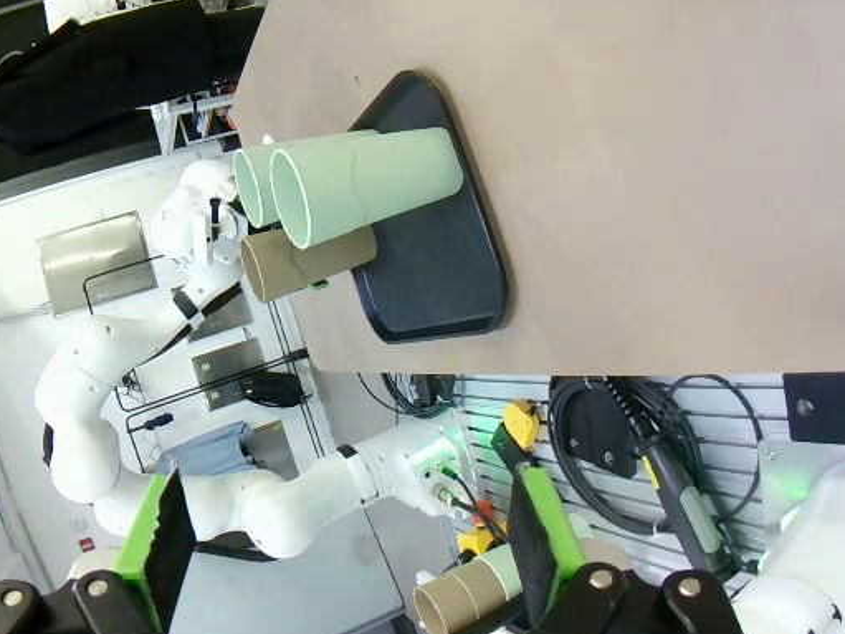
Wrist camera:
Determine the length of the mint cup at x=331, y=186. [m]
Approximately 0.169 m.

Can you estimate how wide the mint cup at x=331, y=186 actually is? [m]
Approximately 0.072 m.

